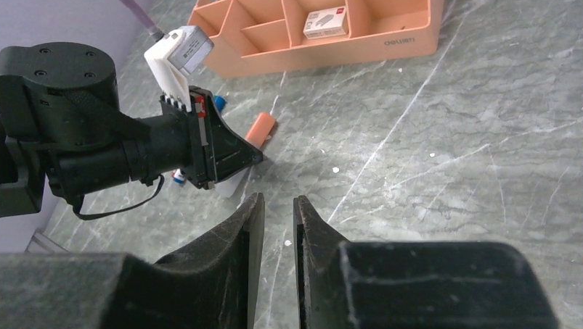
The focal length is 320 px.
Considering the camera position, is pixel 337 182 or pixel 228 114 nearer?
pixel 337 182

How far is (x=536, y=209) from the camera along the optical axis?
23.9 cm

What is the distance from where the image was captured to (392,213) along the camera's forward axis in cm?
29.5

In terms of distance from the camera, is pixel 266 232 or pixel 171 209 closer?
pixel 266 232

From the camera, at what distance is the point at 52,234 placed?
627mm

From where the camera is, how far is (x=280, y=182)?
0.376 metres

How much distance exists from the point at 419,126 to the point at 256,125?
19.4 cm

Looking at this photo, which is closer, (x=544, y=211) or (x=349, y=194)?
(x=544, y=211)

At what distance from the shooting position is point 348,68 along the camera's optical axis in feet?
1.261

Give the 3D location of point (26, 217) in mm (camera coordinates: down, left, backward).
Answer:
(111, 552, -649)

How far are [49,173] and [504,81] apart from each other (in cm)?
40.3

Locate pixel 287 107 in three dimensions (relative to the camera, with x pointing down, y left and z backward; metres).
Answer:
(-0.075, 0.005, -0.413)

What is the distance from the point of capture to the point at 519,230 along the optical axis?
9.46 inches

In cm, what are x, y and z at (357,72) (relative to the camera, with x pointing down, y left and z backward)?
(-11.1, -7.9, -37.5)

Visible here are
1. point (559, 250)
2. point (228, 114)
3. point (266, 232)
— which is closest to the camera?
point (559, 250)

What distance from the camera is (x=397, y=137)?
319mm

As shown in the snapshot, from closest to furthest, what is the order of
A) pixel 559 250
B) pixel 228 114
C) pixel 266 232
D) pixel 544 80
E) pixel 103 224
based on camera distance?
1. pixel 559 250
2. pixel 544 80
3. pixel 266 232
4. pixel 228 114
5. pixel 103 224

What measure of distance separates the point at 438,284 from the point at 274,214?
13.25 inches

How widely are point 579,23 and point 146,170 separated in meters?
0.404

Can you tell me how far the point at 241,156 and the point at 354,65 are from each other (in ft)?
0.575

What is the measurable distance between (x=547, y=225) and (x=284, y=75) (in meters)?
0.333

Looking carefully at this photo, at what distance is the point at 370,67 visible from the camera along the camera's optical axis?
0.368 metres

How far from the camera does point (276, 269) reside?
33.7cm
